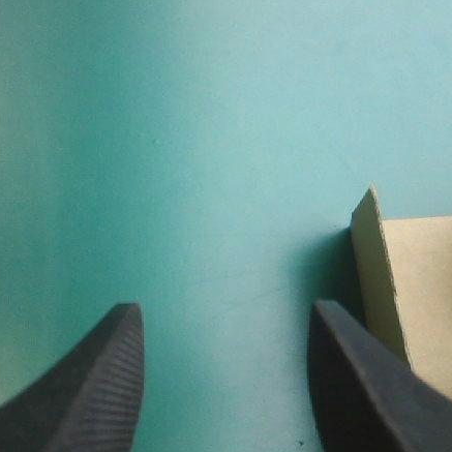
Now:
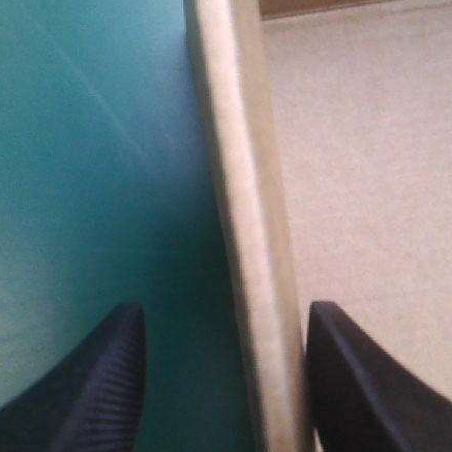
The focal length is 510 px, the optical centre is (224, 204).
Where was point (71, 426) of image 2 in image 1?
on the gripper
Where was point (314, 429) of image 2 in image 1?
on the gripper
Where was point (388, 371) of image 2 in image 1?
on the gripper
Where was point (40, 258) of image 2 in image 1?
[317, 239]
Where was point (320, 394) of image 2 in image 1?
on the gripper
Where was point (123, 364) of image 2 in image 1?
on the gripper
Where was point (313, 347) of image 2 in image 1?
on the gripper
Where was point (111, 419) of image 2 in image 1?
on the gripper
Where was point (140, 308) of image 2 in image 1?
on the gripper
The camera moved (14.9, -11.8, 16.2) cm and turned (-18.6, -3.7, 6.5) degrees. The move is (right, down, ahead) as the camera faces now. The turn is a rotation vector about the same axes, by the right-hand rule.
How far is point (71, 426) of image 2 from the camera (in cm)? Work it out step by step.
Match in image 1: it moves with the camera, so can't triangulate
Depth by eye ≈ 7.0 cm
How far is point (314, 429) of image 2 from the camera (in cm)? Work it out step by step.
Match in image 1: it moves with the camera, so can't triangulate
Depth by eye ≈ 11.1 cm
